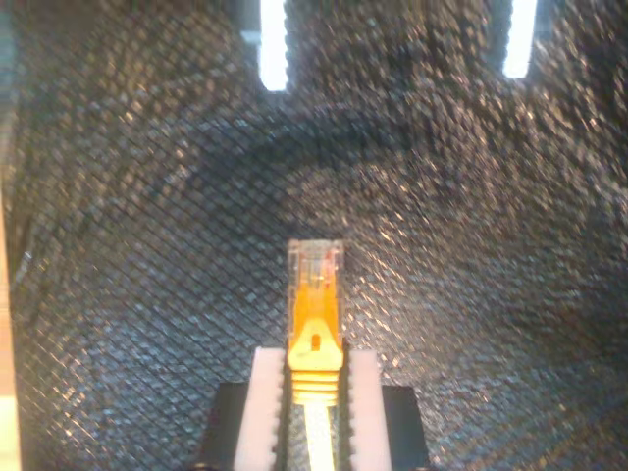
- sensor-to-spot at pixel <339, 115> distance (centimeters): 43.8
- sensor-to-spot at pixel <435, 273> distance (centimeters): 44.0
- sensor-to-spot at pixel <65, 289> distance (centimeters): 43.7
- sensor-to-spot at pixel <358, 25> distance (centimeters): 43.6
